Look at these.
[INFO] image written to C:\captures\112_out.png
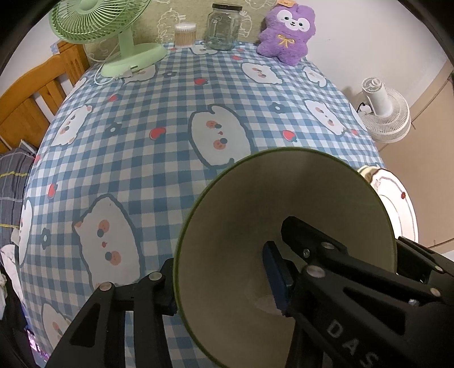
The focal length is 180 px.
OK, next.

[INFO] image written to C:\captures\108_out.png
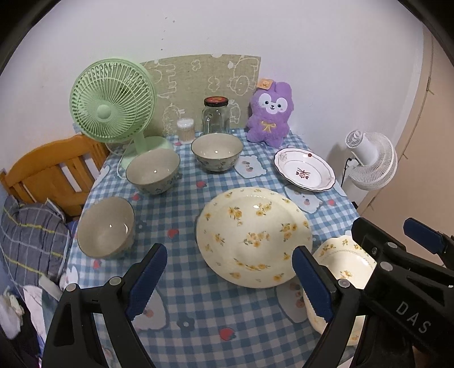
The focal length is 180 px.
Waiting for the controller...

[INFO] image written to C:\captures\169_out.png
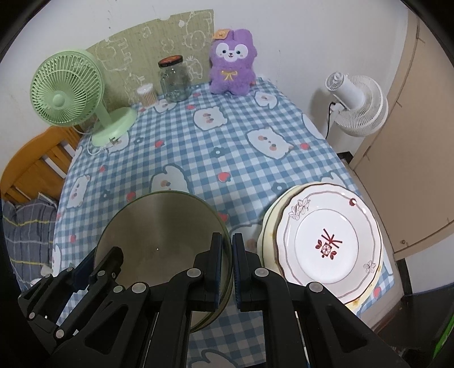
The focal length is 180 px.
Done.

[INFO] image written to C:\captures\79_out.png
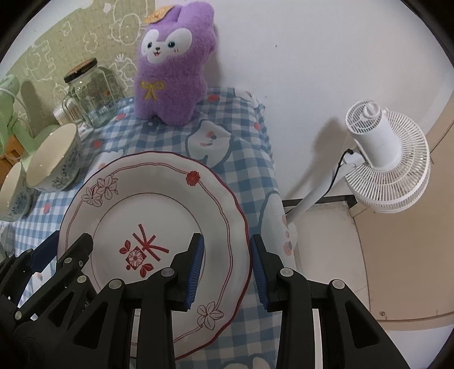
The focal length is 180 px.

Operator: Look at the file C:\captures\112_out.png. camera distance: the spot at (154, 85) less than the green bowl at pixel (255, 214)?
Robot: no
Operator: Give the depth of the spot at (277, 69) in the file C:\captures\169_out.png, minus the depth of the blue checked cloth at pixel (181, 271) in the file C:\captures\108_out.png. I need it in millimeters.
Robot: 243 mm
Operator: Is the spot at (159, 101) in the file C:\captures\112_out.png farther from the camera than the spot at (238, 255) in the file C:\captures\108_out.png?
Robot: no
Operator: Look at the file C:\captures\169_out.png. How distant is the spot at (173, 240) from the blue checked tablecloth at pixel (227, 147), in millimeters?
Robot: 248 mm
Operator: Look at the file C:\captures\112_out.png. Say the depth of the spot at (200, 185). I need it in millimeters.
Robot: 187 mm
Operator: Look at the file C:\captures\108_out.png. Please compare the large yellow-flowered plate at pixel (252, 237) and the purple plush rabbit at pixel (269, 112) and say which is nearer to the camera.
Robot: the large yellow-flowered plate
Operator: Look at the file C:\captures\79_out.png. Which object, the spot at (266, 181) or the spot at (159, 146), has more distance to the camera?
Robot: the spot at (159, 146)
